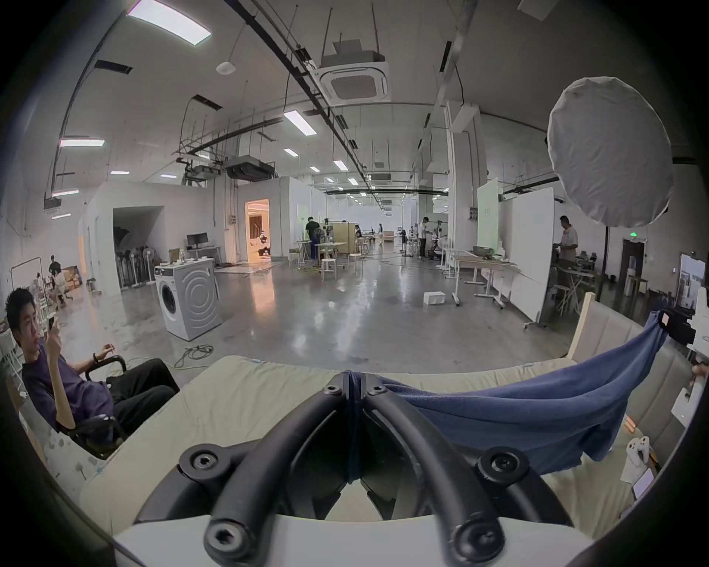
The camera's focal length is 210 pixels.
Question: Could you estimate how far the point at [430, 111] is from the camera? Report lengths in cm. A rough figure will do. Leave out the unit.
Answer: 446

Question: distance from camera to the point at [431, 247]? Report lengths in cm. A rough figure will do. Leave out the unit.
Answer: 681

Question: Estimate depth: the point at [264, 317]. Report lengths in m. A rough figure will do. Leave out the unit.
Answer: 2.64

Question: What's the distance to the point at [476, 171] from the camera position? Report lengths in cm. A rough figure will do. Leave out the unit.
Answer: 464

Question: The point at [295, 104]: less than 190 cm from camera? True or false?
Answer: False

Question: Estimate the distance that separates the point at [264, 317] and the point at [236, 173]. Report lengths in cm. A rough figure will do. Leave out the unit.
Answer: 543

